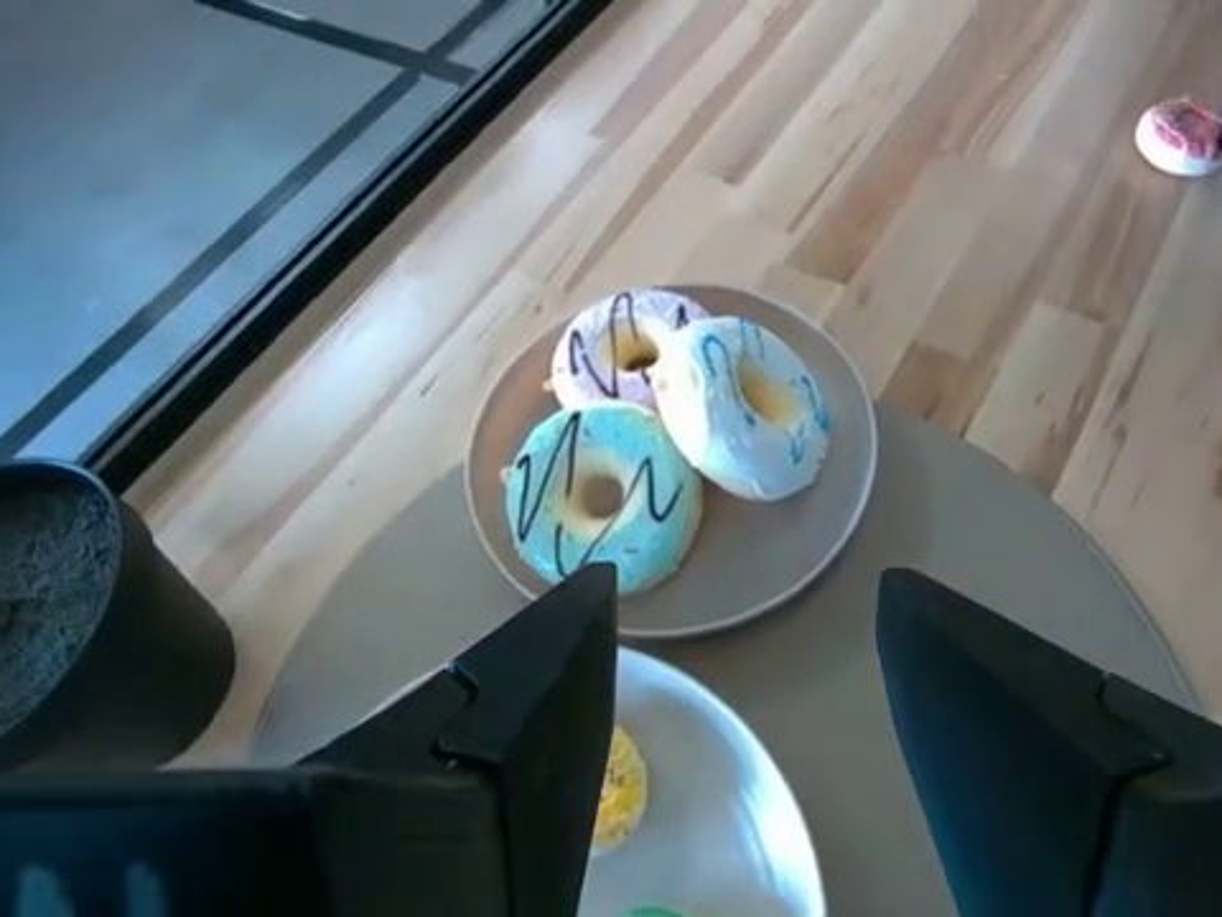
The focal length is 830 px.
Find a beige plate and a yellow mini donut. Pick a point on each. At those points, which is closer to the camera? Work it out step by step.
Beige plate: at (765, 543), depth ≈ 35.9 cm
Yellow mini donut: at (622, 801), depth ≈ 29.4 cm
Compare the depths: 29.4 < 35.9
Answer: yellow mini donut
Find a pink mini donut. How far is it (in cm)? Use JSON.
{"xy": [612, 342], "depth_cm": 39.7}
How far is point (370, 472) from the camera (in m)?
0.416
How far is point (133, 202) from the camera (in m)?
2.200
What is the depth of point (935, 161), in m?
0.480
